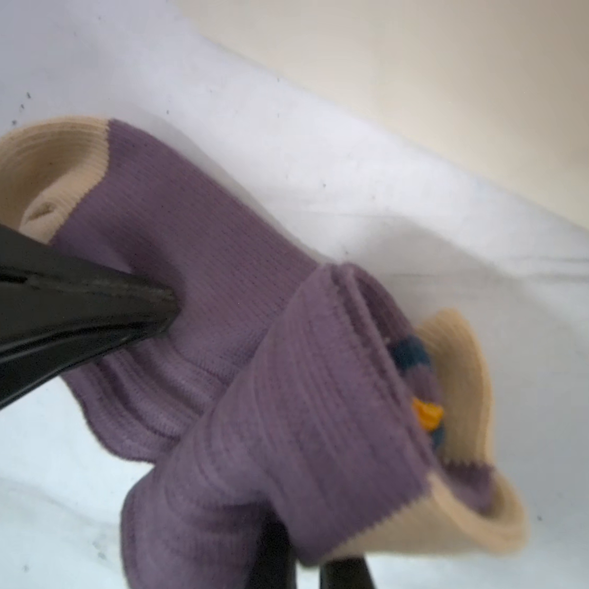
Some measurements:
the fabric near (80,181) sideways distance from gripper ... 2.9 in left
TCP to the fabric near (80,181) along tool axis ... 2.4 in
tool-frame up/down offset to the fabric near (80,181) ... 2.7 in up
